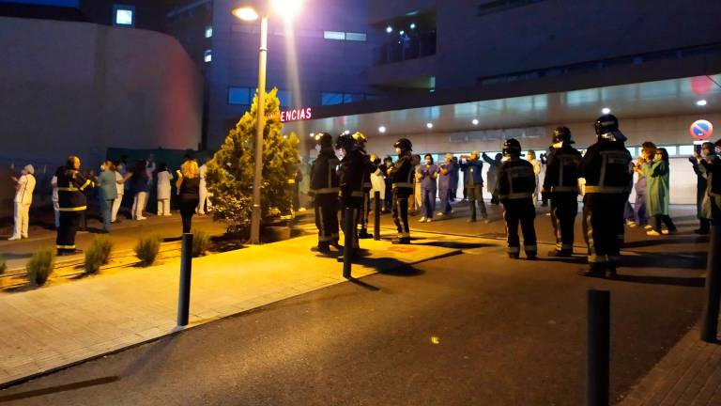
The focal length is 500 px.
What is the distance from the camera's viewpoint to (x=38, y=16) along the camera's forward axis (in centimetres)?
2681

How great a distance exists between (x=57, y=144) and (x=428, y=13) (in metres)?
20.2

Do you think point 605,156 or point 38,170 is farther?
point 38,170

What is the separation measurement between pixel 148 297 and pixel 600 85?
1301 centimetres

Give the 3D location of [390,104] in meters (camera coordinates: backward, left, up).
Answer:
(-19.12, -1.12, 3.72)

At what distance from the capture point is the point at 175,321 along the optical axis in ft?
17.0

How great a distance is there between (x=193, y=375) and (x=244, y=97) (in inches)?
1347

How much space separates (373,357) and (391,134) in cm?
2303

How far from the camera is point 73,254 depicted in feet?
31.2

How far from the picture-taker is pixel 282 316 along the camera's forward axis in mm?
5344

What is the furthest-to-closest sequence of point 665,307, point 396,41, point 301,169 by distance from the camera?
1. point 396,41
2. point 301,169
3. point 665,307

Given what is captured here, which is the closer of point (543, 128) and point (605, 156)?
point (605, 156)

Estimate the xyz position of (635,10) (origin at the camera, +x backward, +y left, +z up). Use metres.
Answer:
(-20.95, -11.42, 7.98)

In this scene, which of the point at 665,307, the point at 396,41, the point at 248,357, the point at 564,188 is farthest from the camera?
the point at 396,41

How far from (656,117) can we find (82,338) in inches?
797

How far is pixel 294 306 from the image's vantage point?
18.6 feet

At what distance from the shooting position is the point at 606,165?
21.4ft

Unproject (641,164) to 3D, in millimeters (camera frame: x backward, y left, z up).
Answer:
(-11180, -6238, 843)

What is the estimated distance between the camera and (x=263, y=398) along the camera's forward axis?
11.5 ft

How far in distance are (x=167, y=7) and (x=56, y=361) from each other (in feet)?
144

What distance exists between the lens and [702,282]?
6359mm

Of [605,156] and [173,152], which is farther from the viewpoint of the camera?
[173,152]

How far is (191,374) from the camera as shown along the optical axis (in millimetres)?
3982
